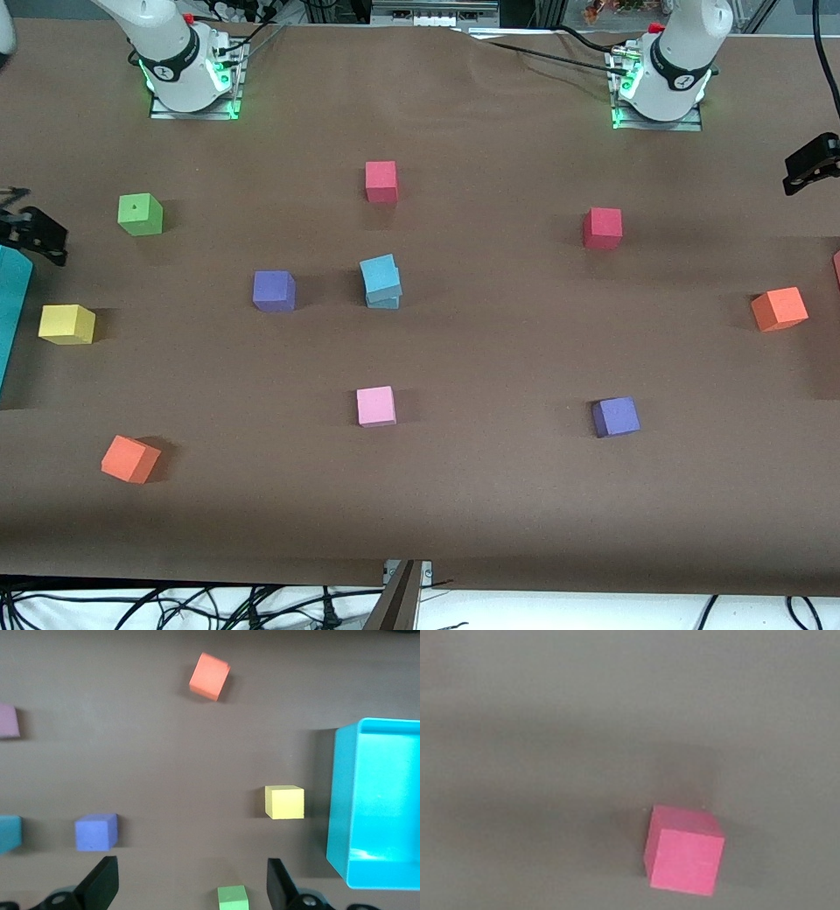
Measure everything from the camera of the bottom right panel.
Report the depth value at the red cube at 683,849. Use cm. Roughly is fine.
56 centimetres
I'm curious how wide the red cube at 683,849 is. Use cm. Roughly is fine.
7 centimetres
